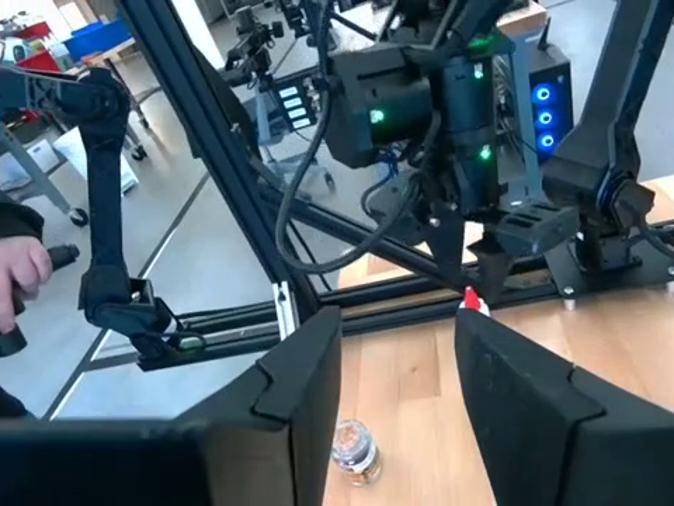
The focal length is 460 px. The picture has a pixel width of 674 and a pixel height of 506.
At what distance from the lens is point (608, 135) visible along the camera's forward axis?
0.404 metres

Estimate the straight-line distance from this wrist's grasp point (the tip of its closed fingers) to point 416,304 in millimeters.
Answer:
470

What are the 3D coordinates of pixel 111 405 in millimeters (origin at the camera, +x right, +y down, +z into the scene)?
(-952, 646, 1980)

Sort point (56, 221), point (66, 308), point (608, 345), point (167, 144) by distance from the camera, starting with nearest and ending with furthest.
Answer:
point (608, 345), point (66, 308), point (56, 221), point (167, 144)

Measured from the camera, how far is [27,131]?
3886 mm

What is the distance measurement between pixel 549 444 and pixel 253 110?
2.615 meters

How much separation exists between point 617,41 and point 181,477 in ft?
1.566

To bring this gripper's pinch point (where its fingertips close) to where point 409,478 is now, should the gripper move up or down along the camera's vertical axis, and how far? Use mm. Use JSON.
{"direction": "down", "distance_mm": 192}

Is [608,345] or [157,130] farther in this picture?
[157,130]

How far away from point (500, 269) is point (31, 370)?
2.721 meters

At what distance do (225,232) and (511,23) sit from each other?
198.5 centimetres

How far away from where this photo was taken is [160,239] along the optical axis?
3.126 meters

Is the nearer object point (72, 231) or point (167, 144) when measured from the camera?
point (72, 231)

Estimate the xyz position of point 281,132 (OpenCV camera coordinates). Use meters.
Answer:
(-0.310, -0.681, 2.601)

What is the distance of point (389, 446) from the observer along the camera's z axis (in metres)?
0.454

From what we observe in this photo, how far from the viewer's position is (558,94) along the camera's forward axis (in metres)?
1.974

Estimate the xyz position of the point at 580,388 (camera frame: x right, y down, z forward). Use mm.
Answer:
(36, 20, 65)

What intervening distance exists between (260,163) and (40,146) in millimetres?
4275

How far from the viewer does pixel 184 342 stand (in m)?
0.683

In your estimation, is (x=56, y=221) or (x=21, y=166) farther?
(x=56, y=221)

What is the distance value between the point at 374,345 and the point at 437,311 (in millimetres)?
89

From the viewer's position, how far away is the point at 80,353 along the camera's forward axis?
237.8cm

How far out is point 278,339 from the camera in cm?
61.6

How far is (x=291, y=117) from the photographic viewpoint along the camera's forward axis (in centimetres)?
183.1

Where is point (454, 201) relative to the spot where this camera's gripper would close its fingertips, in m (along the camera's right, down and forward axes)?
(0.075, -0.058, 0.241)

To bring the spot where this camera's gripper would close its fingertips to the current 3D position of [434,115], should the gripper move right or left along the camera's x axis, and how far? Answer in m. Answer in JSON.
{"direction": "right", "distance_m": 0.054}

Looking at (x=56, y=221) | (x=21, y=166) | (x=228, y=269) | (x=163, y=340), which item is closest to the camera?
(x=163, y=340)
